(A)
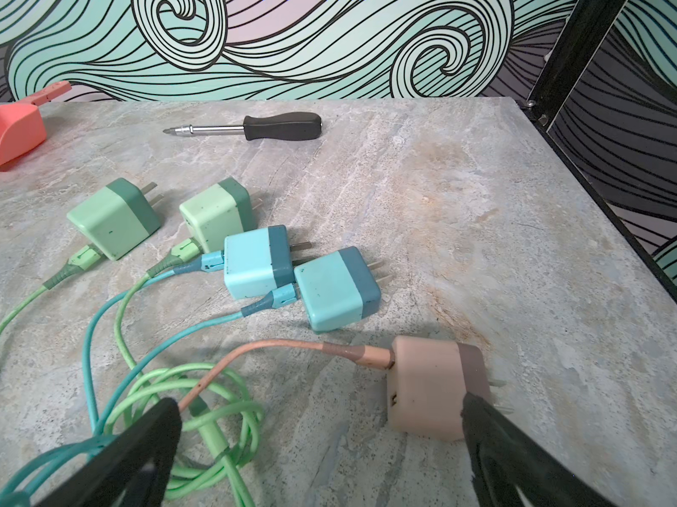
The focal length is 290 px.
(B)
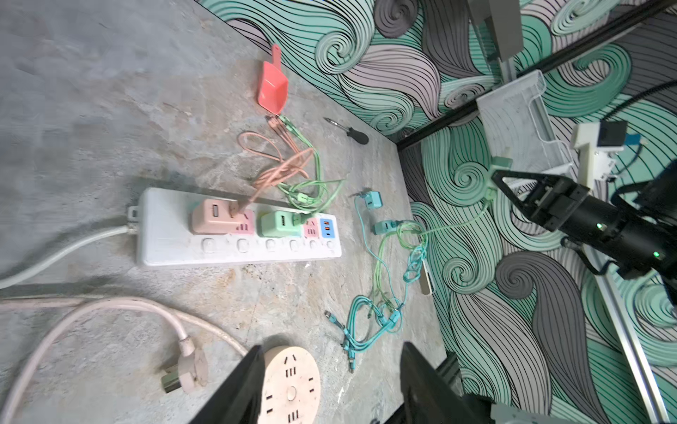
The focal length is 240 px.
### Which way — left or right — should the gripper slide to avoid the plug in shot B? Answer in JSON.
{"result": "right"}

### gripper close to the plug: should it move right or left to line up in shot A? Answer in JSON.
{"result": "left"}

